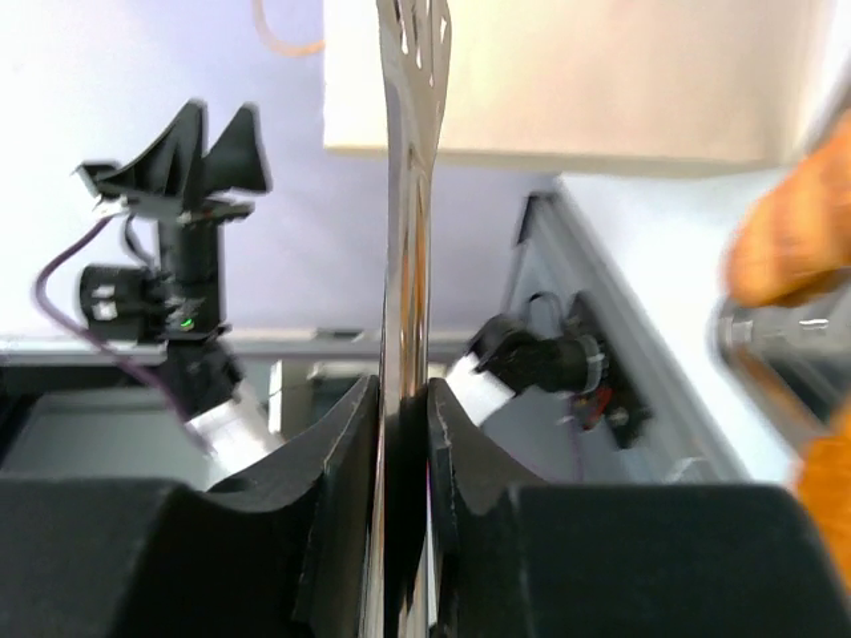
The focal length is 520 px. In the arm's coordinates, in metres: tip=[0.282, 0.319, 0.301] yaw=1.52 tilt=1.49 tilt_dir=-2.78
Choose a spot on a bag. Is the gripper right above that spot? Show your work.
Bag: pixel (572, 80)
Going straight down, the gripper lands: right of the picture
Gap right in the picture ~ -0.109 m
Gap up in the picture ~ 0.219 m
Picture right, in the arm's axes = (cos(yaw), sin(yaw)) = (cos(1.52), sin(1.52)) = (0.051, 0.999)
Picture up, in the arm's axes = (-sin(yaw), cos(yaw)) = (-0.999, 0.051)
Move = gap right * picture right + gap up * picture up = -0.109 * (0.051, 0.999) + 0.219 * (-0.999, 0.051) = (-0.224, -0.098) m
New position = tip + move = (0.282, 0.319) + (-0.224, -0.098) = (0.058, 0.221) m
Distance to move = sqrt((-0.224)**2 + (-0.098)**2) = 0.244 m
Lined up (within 0.02 m)? 0.244 >= 0.02, so no
